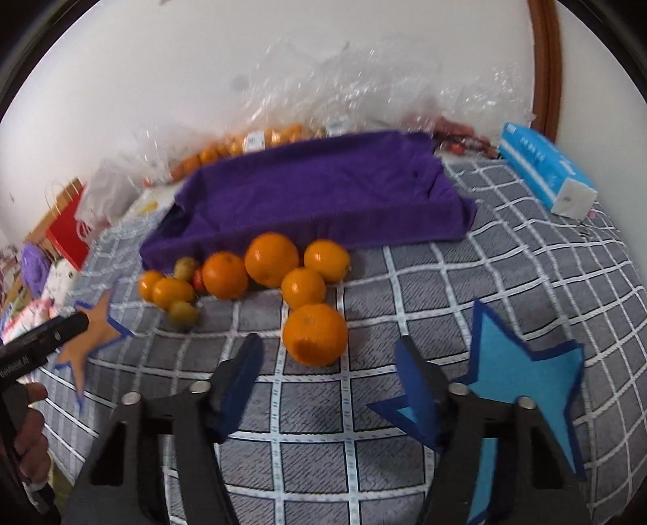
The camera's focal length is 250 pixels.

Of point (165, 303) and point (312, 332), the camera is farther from point (165, 303).
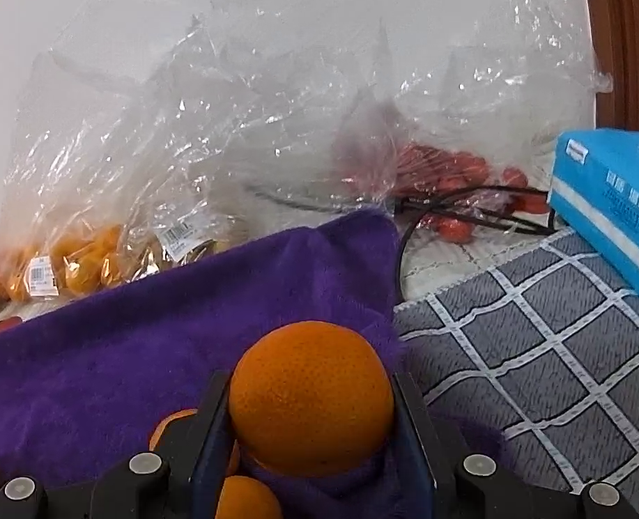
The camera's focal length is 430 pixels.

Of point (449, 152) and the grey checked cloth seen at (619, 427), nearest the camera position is the grey checked cloth seen at (619, 427).
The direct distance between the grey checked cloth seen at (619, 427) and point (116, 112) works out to 41.6 centimetres.
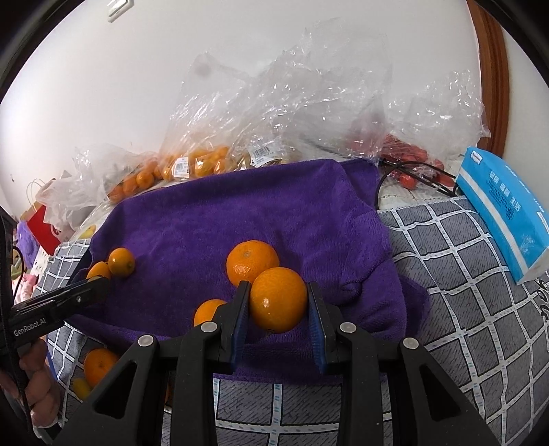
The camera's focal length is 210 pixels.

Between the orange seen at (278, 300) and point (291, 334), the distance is 4.7 centimetres.
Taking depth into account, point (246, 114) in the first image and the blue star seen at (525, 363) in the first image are 55.4 centimetres apart.
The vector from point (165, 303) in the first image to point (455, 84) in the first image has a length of 59.3 centimetres.
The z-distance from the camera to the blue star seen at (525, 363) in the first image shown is 12.0 centimetres.
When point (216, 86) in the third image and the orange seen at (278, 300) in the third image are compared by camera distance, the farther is point (216, 86) in the third image.
